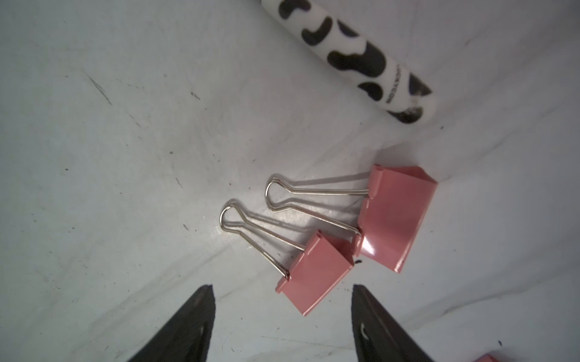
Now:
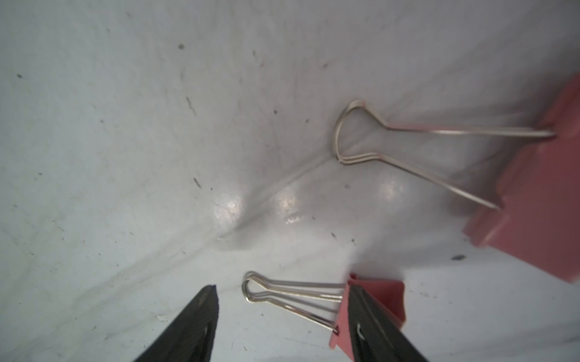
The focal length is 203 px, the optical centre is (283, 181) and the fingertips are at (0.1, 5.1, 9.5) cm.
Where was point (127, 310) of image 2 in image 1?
[136, 328]
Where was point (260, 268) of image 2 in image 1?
[234, 282]
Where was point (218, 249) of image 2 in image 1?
[204, 271]
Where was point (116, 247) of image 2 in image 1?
[128, 276]
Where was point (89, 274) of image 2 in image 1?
[105, 300]
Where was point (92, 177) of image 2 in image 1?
[112, 228]
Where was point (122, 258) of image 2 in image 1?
[132, 284]
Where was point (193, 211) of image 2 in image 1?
[184, 246]
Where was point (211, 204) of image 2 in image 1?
[196, 240]
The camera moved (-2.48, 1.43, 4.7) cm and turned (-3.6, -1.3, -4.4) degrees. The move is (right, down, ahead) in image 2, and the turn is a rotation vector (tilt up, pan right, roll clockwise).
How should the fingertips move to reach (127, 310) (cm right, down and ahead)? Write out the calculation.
Match in image 1: (136, 328)
Lens distortion: small, but non-square pixels can throw off triangulation
Estimated depth ≈ 15.4 cm
Right of the camera ≈ -11.8 cm
Down from the camera ≈ 9.2 cm
From the fingertips = (right, down, depth) - fingertips = (-11.8, 9.2, 15.4) - (0.1, 5.1, 9.5) = (-11.9, 4.1, 5.9) cm
If I closed now, would that point be between the fingertips? no
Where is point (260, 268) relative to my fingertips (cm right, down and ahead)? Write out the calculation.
Match in image 1: (234, 282)
Lens distortion: small
With the camera's turn undone = (234, 282) rotated by (3.6, 1.3, 4.4) degrees = (233, 262)
Parallax in x = 233 - 260 = -27 px
Pixels from centre = 233 - 283 = -50 px
Depth = (focal length × move right - pixels from centre × move ahead) / parallax = (203 × (-2.48) - (-50) × 4.7) / (-27) = (-503.44 - (-235)) / (-27) = -268.44 / (-27) = 9.9 cm
Right of the camera ≈ -1.1 cm
Down from the camera ≈ 4.0 cm
From the fingertips = (right, down, depth) - fingertips = (-1.1, 4.0, 9.9) - (0.1, 5.1, 9.5) = (-1.2, -1.1, 0.4) cm
If I closed now, would that point be between the fingertips? maybe
